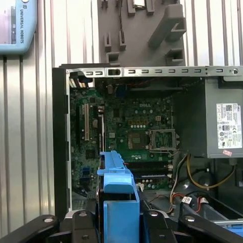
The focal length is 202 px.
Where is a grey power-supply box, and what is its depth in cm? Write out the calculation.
Pixel: (224, 121)
Opposite edges: (213, 78), (214, 158)
Span in pixels = sqrt((214 - 213)**2 + (158 - 78)**2) = 80 px
Actual span ~ 13.7 cm
Distance from the camera = focal length * actual span / span in pixels = 202 * 13.7 / 80 = 34.6 cm
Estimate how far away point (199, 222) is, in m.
0.107
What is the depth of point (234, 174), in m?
0.408
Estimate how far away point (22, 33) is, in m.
0.463
